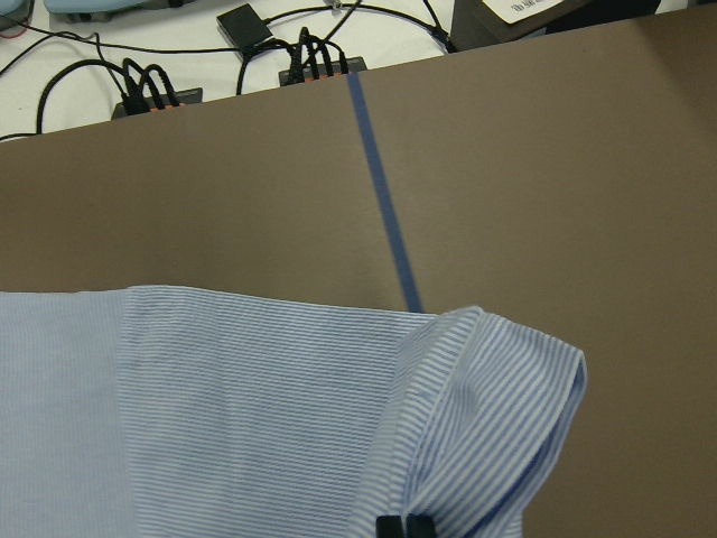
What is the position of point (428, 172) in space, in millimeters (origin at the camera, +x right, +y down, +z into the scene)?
(51, -71, 384)

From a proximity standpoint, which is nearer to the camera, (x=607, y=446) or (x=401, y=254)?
(x=607, y=446)

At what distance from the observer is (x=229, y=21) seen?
0.60 meters

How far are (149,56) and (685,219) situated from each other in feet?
1.86

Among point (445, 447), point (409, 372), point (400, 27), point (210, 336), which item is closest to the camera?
point (445, 447)

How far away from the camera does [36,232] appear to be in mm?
381

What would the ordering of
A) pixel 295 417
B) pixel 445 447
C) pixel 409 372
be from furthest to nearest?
1. pixel 295 417
2. pixel 409 372
3. pixel 445 447

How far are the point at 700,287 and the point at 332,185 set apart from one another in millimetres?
257

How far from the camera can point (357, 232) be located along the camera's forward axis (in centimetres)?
36.6

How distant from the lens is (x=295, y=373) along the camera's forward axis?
325 mm

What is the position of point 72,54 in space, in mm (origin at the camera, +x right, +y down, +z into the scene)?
(-340, -252, 610)

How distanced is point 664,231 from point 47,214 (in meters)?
0.44

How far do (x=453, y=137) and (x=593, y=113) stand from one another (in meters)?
0.11

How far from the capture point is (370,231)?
366 millimetres

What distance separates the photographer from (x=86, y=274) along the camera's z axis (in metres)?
0.36

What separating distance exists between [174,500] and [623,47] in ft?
1.54

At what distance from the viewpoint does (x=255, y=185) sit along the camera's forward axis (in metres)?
0.39

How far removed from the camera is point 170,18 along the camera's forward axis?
624 millimetres

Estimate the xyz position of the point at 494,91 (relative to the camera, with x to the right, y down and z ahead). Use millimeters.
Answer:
(108, -141, 414)

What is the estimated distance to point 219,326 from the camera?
0.34m

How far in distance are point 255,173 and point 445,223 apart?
0.484 ft

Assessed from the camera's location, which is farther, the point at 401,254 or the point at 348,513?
the point at 401,254
